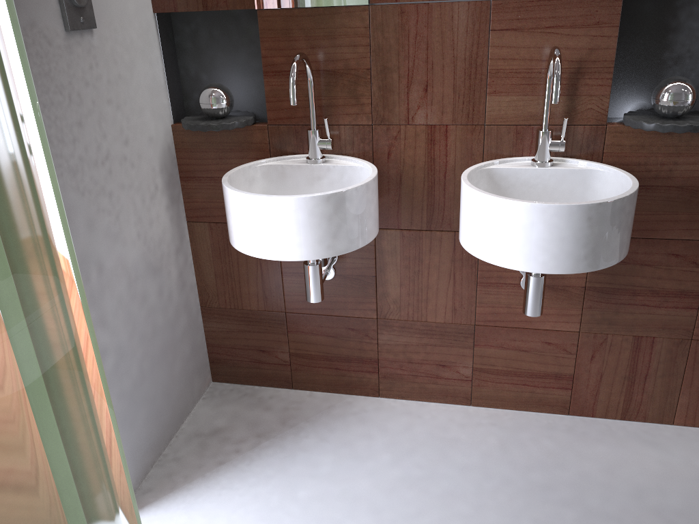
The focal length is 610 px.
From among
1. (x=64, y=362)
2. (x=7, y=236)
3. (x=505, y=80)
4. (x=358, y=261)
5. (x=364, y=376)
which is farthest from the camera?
(x=364, y=376)

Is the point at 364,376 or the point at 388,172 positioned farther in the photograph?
the point at 364,376

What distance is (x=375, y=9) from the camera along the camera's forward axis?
1608 mm

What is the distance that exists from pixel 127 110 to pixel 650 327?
1627 mm

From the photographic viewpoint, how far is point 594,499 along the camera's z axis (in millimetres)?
1667

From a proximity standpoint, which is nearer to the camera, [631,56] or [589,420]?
[631,56]

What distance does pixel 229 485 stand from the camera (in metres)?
1.77

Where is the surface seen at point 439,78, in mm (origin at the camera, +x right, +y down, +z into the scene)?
(246, -498, 1646)

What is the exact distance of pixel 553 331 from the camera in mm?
1882

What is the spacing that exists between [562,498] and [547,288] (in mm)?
594

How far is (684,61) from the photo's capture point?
161 cm

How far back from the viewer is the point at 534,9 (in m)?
1.53

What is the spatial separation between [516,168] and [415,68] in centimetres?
39

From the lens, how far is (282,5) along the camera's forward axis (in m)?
1.65

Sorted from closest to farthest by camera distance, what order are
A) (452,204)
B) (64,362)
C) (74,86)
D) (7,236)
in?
(7,236)
(64,362)
(74,86)
(452,204)

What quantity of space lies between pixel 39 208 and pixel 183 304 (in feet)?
5.86

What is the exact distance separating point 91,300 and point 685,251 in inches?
63.2

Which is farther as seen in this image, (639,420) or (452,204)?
(639,420)

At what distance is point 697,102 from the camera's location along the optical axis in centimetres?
164

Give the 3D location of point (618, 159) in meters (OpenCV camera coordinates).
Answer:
(0.73, -0.28, 1.64)

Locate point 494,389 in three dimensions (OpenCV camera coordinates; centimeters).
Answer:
(48, 42, 201)

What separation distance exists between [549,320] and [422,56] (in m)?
0.88

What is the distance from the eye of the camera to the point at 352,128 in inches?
69.0
